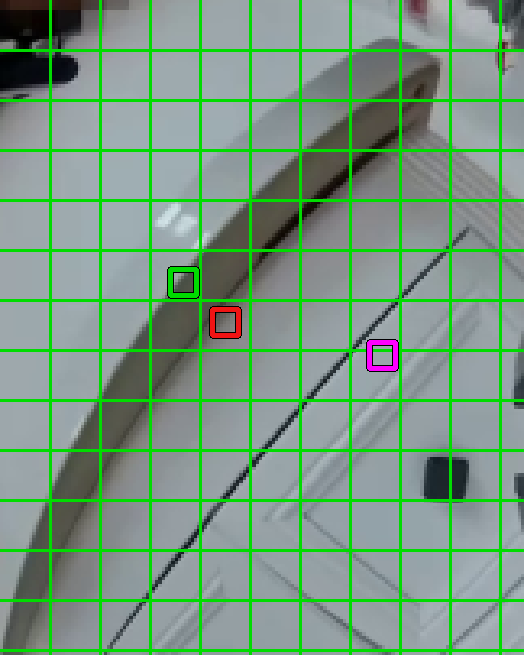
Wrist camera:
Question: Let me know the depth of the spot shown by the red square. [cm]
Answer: 23.4

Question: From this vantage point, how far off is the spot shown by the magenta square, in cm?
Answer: 19.6

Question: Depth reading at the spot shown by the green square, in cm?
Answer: 20.4

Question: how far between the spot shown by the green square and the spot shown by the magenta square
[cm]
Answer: 13.2

